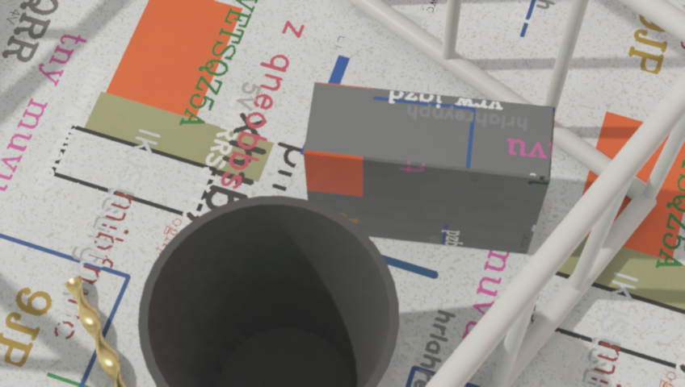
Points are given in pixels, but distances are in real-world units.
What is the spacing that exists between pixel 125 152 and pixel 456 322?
0.150 metres

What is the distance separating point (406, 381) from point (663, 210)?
0.407 feet

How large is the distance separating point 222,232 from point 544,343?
13.7 centimetres

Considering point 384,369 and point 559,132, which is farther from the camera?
point 559,132

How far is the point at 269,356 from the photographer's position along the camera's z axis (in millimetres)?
484

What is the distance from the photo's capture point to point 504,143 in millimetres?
445

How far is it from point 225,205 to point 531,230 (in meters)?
0.128

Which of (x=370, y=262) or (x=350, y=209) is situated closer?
(x=370, y=262)

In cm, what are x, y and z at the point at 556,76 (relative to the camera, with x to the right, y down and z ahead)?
(7.9, -4.3, 47.9)

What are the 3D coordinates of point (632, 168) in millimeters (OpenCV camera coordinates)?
(86, -8, 384)

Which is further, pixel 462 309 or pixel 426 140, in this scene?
pixel 462 309

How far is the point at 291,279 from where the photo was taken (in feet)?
1.493

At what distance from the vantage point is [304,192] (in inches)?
20.31

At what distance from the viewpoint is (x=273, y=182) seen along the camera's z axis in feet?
1.699

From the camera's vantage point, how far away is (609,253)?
0.494 meters

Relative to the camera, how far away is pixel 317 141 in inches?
17.58

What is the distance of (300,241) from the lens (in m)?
0.431
